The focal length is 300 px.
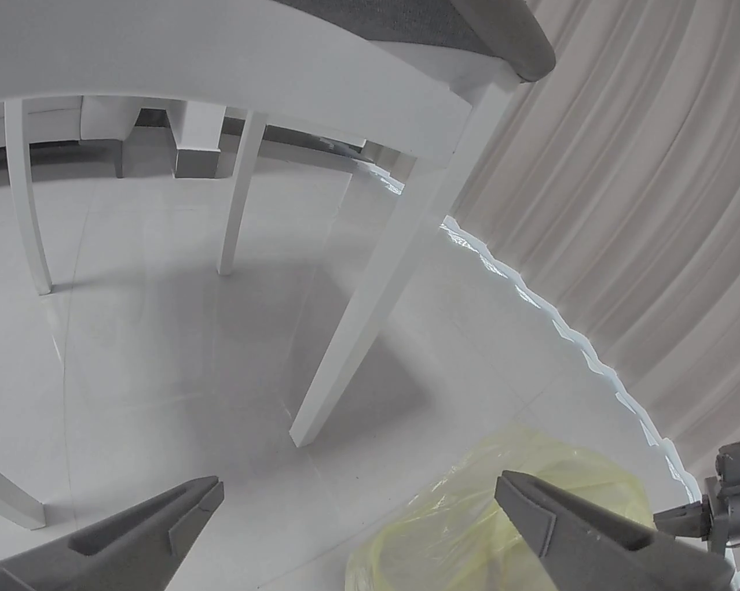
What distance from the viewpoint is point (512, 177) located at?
51.13 inches

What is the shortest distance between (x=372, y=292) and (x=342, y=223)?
81.5 centimetres

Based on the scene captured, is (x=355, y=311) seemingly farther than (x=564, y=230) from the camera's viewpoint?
No

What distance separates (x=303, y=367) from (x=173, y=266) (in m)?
0.33

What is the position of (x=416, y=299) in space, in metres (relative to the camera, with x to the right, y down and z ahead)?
(0.121, 0.011, 0.787)

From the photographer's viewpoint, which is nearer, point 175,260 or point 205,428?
point 205,428

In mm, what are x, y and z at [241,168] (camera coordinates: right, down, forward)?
(-203, -210, 447)

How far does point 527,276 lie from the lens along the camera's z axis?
1.27 metres

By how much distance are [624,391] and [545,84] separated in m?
1.33

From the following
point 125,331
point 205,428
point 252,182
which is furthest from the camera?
point 252,182

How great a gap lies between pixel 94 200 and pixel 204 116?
40.8 cm

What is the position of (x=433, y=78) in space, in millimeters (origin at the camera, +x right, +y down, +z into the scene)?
(32, -107, 131)

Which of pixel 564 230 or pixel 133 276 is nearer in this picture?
pixel 133 276

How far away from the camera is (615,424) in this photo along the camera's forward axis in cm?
75.4

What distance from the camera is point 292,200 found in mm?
992

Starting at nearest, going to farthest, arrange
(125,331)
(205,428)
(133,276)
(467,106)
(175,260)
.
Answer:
1. (467,106)
2. (205,428)
3. (125,331)
4. (133,276)
5. (175,260)

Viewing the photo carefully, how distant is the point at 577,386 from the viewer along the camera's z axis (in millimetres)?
824

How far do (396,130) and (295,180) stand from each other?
3.786 feet

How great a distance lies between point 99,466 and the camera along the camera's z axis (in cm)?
21.8

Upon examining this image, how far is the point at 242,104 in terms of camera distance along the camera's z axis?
91 mm

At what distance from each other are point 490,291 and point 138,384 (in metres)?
1.09

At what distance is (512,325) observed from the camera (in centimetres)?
94.3

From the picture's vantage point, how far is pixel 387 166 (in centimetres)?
184.0
